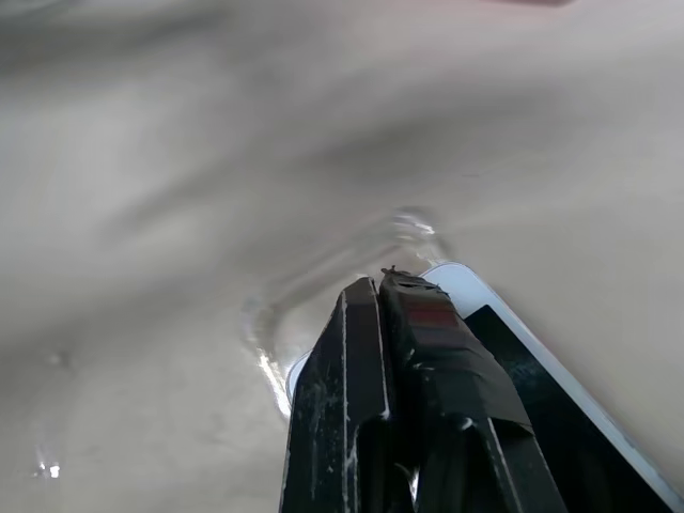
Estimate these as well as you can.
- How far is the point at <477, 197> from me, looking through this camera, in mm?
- Roughly 132 mm.
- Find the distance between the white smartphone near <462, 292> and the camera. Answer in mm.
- Roughly 115 mm.
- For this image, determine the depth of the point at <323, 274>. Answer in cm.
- Roughly 12.9 cm.
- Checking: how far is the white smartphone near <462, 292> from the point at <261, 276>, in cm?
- Roughly 5.9 cm.
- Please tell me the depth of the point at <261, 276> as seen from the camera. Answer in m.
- Roughly 0.130 m.
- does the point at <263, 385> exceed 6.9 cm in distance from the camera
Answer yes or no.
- Yes.
